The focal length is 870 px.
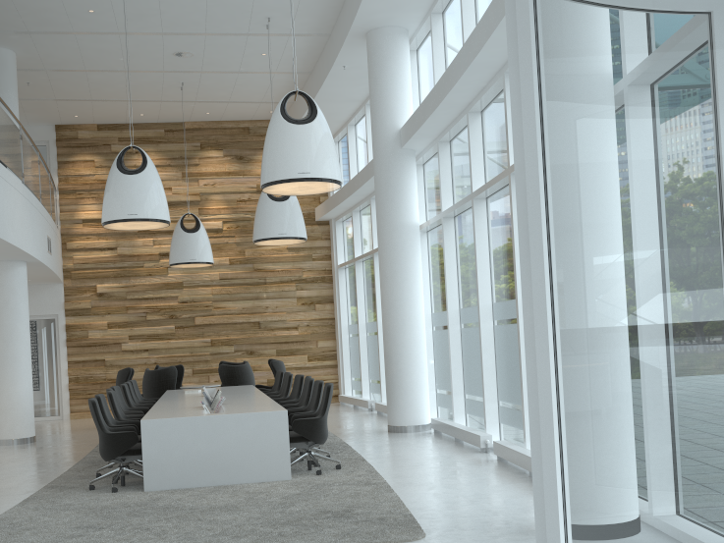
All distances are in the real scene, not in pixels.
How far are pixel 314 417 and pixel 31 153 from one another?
8622 mm

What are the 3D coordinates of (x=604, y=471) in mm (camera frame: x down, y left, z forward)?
(863, -1045, 3724)

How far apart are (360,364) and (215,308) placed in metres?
3.81

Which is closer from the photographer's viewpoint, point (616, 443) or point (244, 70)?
point (616, 443)

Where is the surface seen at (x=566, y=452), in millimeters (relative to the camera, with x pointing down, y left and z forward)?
(806, -911, 3856)

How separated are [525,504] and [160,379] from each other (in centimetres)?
984

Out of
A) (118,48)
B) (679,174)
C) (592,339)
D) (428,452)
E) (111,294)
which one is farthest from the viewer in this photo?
(111,294)

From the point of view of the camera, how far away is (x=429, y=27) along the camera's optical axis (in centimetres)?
1339

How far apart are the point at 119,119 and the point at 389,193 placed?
29.7 feet

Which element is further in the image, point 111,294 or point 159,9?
point 111,294

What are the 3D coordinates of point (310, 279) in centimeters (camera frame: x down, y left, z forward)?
(19, 120, 2043)

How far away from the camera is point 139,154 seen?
66.1 feet

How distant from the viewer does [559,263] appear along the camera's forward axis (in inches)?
154

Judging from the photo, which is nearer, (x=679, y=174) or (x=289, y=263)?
(x=679, y=174)

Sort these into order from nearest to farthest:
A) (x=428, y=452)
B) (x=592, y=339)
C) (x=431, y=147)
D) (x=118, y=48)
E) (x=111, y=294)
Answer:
(x=592, y=339) → (x=428, y=452) → (x=431, y=147) → (x=118, y=48) → (x=111, y=294)

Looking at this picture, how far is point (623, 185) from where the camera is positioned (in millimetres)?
3706

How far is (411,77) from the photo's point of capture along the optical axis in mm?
13742

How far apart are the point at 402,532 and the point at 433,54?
827 centimetres

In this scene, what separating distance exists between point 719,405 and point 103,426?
6.84 m

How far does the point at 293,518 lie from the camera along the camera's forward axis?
6.90 meters

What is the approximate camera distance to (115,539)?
255 inches

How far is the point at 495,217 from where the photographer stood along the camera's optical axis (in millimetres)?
10670

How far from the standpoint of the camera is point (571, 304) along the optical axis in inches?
152
